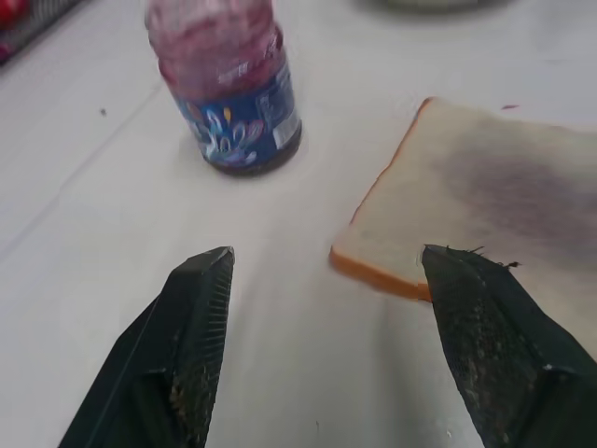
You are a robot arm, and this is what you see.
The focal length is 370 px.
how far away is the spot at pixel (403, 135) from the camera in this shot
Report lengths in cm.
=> Looks like 20.3 centimetres.
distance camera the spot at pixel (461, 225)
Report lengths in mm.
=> 164 millimetres from the camera.
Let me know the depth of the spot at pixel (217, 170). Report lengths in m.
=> Close to 0.214 metres.
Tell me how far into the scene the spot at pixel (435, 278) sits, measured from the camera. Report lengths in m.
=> I'd estimate 0.102 metres.
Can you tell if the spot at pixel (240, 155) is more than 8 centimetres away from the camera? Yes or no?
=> yes
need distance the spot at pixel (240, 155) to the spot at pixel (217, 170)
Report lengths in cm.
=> About 3.3 centimetres, straight-line.
